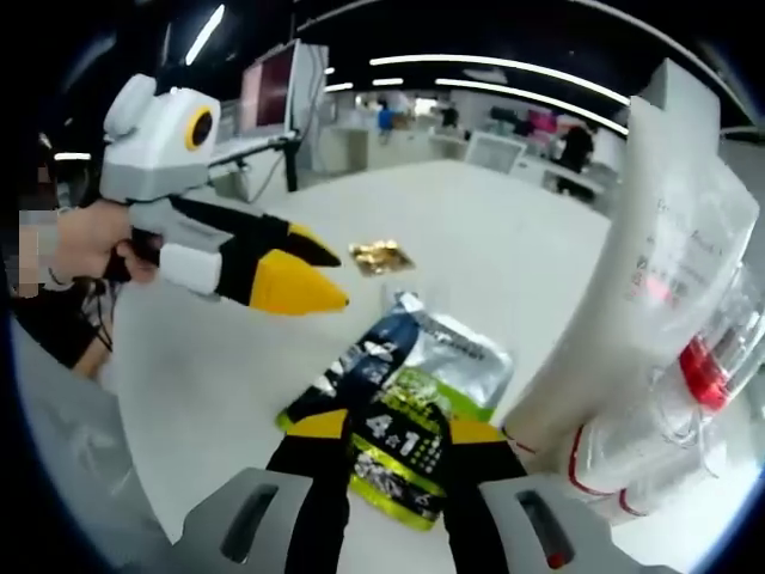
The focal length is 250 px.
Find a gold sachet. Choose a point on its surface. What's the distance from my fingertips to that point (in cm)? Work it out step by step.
Where the fingertips would meet: pixel (418, 401), depth ≈ 12.8 cm
Gold sachet: pixel (380, 255), depth ≈ 30.9 cm
Ahead = object depth - fingertip depth = 30.9 - 12.8 = 18.1 cm
Right of the fingertips ≈ -3.2 cm
Down from the fingertips ≈ -10.8 cm
Straight-line distance = √(ahead² + right² + down²) = √(18.1² + (-3.2)² + (-10.8)²) = 21.3 cm
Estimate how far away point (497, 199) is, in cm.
55.7
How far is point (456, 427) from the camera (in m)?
0.088
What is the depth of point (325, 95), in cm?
304.1
